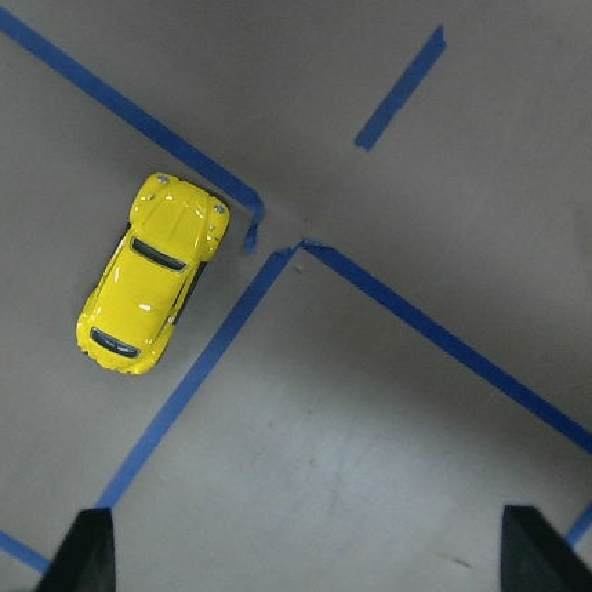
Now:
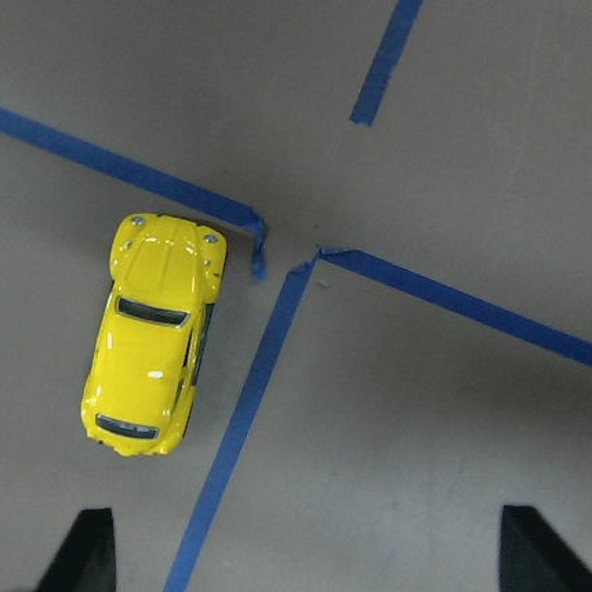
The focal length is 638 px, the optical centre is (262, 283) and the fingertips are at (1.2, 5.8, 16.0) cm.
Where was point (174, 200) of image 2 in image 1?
[195, 170]
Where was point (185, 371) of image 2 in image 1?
[173, 311]
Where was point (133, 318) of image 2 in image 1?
[142, 256]
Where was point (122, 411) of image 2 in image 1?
[113, 330]
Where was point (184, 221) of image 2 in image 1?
[199, 189]
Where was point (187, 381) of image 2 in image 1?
[171, 319]
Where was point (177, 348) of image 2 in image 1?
[172, 289]
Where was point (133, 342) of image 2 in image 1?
[137, 277]
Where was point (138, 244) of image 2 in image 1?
[159, 199]
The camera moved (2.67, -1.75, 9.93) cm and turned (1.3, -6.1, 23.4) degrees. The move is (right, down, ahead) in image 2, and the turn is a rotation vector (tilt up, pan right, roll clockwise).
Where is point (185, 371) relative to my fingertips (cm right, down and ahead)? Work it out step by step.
In image 1: (173, 311)
Lens distortion: small
With the camera's turn undone = (173, 311) rotated by (-1.3, 6.1, -23.4) degrees = (261, 344)
Shift in x = 261 − 185 = 76 px
Pixels from centre = 261 − 262 = -1 px
Depth = (focal length × move right − pixels from centre × move ahead) / shift = (638 × 2.67 − (-1) × 9.93) / 76 = (1703.46 − (-9.93)) / 76 = 1713.39 / 76 = 22.5 cm
Right of the camera = (x − centre x) × depth / focal length = (185 − 262) × 22.5 / 638 = -2.7 cm
Down from the camera = (y − centre y) × depth / focal length = (371 − 283) × 22.5 / 638 = 3.1 cm
From the fingertips = (right, down, depth) − fingertips = (-2.7, 3.1, 22.5) − (1.2, 5.8, 16.0) = (-3.9, -2.7, 6.5) cm
Is that point where the fingertips would close? no
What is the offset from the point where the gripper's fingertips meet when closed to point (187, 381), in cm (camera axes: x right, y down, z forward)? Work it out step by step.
In image 1: (171, 319)
Lens distortion: small
With the camera's turn undone = (171, 319) rotated by (-1.3, 6.1, -23.4) degrees = (262, 352)
Shift in x = 262 − 187 = 75 px
Pixels from centre = 262 − 262 = 0 px
Depth = (focal length × move right − pixels from centre × move ahead) / shift = (638 × 2.67 − 0 × 9.93) / 75 = (1703.46 − 0) / 75 = 1703.46 / 75 = 22.7 cm
Right of the camera = (x − centre x) × depth / focal length = (187 − 262) × 22.7 / 638 = -2.7 cm
Down from the camera = (y − centre y) × depth / focal length = (381 − 283) × 22.7 / 638 = 3.5 cm
From the fingertips = (right, down, depth) − fingertips = (-2.7, 3.5, 22.7) − (1.2, 5.8, 16.0) = (-3.9, -2.3, 6.7) cm
Is that point where the fingertips would close? no
